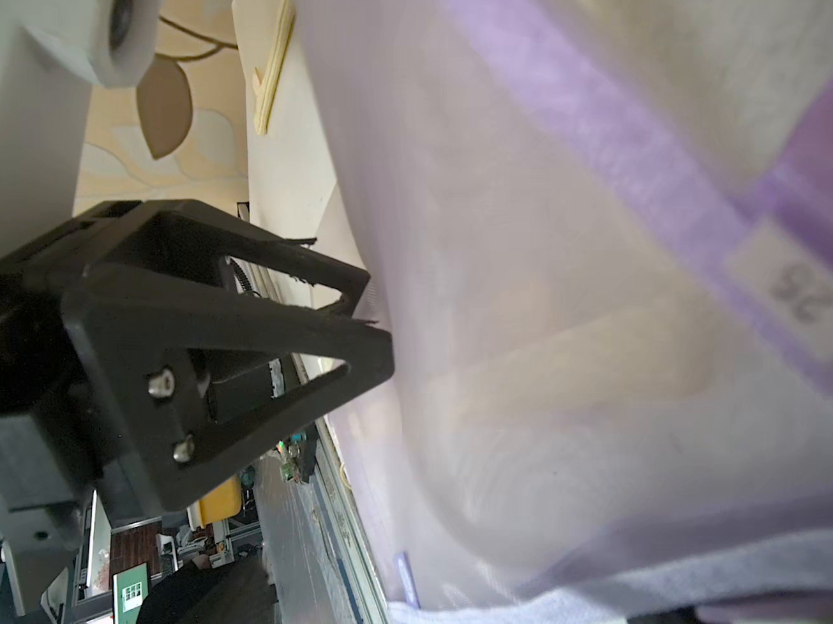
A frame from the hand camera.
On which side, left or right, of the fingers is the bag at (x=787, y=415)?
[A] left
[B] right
[B]

